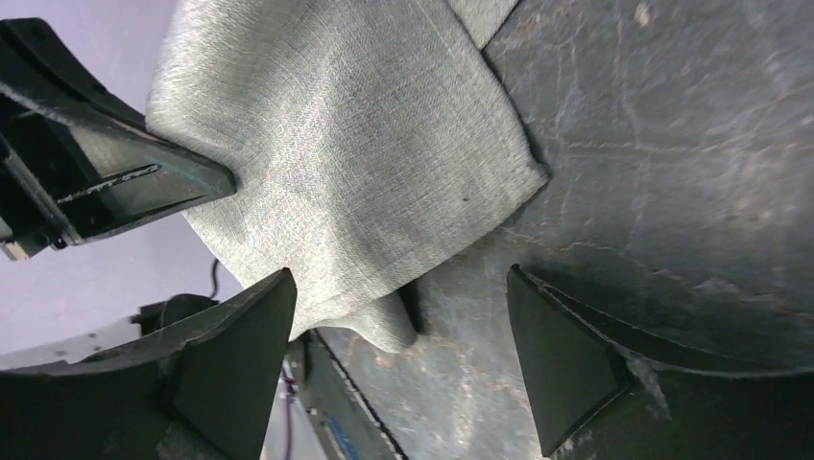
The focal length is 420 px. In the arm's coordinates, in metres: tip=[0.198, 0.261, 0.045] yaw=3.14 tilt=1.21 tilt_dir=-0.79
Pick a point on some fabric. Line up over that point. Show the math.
Fabric: at (337, 95)
Where the gripper would land: (484, 265)
Gap right in the image ≈ -0.037 m
Gap up in the image ≈ 0.067 m
Image right, in the arm's axes = (cos(yaw), sin(yaw)) = (cos(3.14), sin(3.14)) = (-1.000, 0.002)
Image up, in the arm's axes = (-sin(yaw), cos(yaw)) = (-0.002, -1.000)
Move = gap right × image right + gap up × image up = -0.037 × (-1.000, 0.002) + 0.067 × (-0.002, -1.000) = (0.037, -0.067) m
Target = tip + move = (0.198, 0.261) + (0.037, -0.067) = (0.235, 0.194) m
Distance to move = √(0.037² + (-0.067)²) = 0.077 m
Lined up before moving (within 0.02 m)? 0.077 ≥ 0.02, so no
